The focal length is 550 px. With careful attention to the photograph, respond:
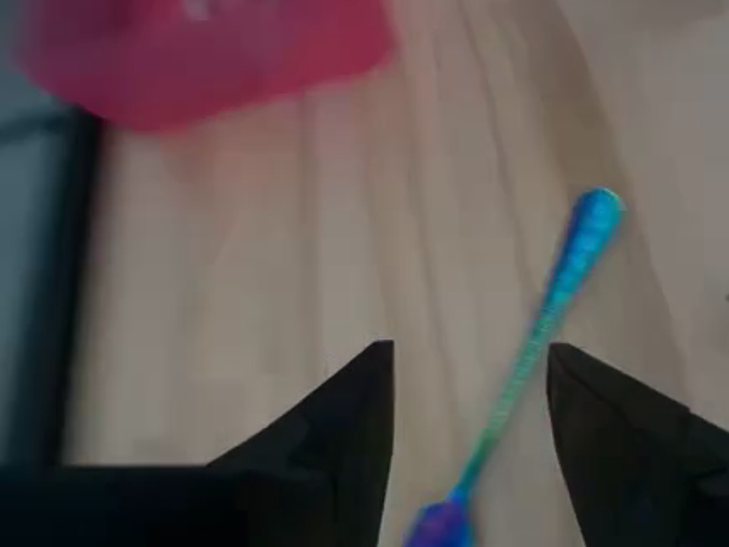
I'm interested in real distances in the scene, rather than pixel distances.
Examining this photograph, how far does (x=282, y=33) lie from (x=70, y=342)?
0.609 feet

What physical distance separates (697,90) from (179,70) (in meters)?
0.244

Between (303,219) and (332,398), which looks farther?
(303,219)

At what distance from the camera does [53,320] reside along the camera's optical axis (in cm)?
29.3

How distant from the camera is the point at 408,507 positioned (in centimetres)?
20.9

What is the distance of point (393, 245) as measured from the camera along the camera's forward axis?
9.89 inches

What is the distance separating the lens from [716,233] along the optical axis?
20.0 cm

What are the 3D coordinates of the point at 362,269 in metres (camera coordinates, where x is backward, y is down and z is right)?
(-0.253, -0.002, 0.000)

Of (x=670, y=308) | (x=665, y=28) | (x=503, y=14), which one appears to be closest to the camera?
(x=670, y=308)

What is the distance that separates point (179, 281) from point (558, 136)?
0.197 m

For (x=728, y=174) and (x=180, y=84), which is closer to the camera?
(x=728, y=174)

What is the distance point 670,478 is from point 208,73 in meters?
0.282

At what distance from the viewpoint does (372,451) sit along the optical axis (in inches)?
3.07

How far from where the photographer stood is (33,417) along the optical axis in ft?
0.896

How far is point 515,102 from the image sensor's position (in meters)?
0.255

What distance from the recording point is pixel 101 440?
0.891ft

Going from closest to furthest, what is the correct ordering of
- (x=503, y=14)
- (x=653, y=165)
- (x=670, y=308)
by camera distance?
(x=670, y=308)
(x=653, y=165)
(x=503, y=14)

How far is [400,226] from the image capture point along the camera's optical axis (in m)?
0.253

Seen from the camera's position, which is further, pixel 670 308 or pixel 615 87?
pixel 615 87

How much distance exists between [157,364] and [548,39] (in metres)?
0.246

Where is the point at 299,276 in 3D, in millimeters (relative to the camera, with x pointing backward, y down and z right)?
(-264, 1, -29)

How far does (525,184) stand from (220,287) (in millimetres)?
154

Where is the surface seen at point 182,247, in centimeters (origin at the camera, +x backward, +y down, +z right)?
(-29.6, -1.3, -9.2)
